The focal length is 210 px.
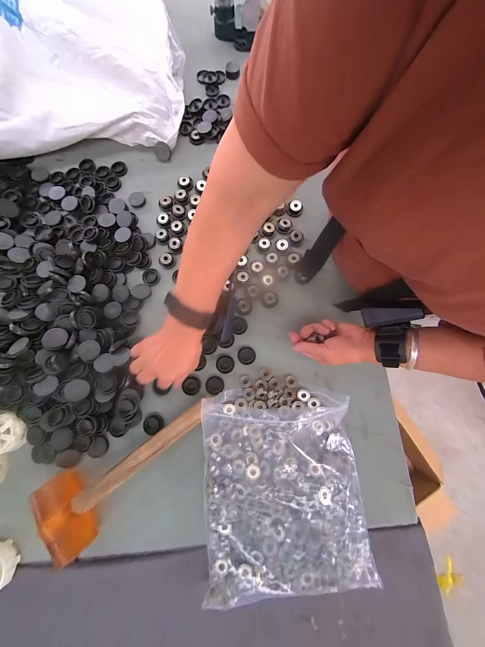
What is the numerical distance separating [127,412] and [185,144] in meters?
0.56

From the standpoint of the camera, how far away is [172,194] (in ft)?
1.45

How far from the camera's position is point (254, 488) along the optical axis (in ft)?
1.01

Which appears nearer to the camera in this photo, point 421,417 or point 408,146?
point 408,146

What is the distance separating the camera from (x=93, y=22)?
18.44 inches

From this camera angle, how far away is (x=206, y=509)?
0.32m

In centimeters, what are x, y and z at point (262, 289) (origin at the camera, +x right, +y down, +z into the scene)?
(3.8, -6.4, 39.6)

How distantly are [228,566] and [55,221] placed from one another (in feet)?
2.22

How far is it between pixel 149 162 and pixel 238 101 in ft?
1.34

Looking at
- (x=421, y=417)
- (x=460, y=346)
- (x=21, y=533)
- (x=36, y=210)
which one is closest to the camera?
(x=460, y=346)

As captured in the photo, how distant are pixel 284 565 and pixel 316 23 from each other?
0.52 m

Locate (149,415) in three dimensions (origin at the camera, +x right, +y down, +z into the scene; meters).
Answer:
(-0.158, 0.158, 0.361)

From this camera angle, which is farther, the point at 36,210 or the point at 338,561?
the point at 36,210

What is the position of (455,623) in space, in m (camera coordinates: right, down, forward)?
(0.713, 1.002, 0.707)

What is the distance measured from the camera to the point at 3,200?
41.0 centimetres

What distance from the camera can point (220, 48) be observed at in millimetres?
514

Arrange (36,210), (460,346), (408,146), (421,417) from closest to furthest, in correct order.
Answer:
(408,146) < (460,346) < (36,210) < (421,417)

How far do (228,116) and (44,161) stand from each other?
1.366 ft

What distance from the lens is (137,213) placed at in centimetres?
43.6

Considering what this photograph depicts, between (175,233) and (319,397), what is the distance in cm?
40.9

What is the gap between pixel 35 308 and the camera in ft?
1.20

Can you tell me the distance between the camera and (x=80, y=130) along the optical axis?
1.393ft

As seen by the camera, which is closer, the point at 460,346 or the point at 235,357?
the point at 460,346
